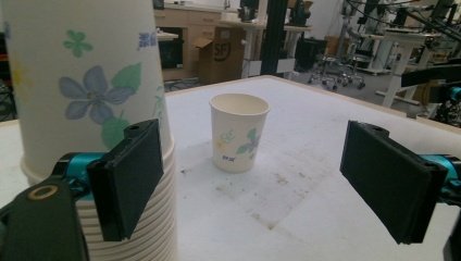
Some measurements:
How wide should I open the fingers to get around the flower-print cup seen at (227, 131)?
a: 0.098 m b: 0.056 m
b
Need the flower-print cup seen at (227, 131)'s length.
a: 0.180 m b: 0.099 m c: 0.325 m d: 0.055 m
b
